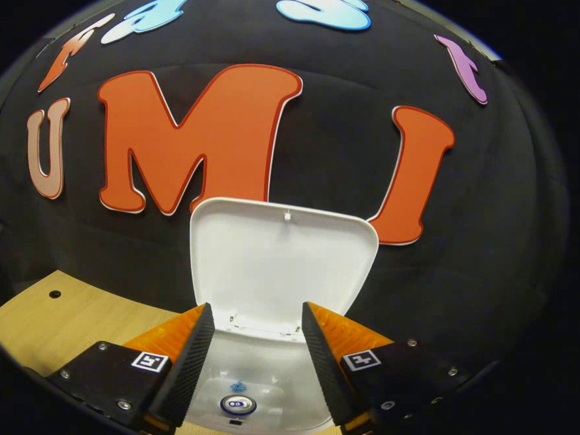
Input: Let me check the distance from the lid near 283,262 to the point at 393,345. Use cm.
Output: around 13.9 cm
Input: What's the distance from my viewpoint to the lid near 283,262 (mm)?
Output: around 197 mm
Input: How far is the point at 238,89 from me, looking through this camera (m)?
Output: around 0.227 m
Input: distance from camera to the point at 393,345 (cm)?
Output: around 7.3 cm
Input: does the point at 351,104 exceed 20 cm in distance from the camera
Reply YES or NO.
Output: YES
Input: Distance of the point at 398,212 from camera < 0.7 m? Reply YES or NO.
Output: YES
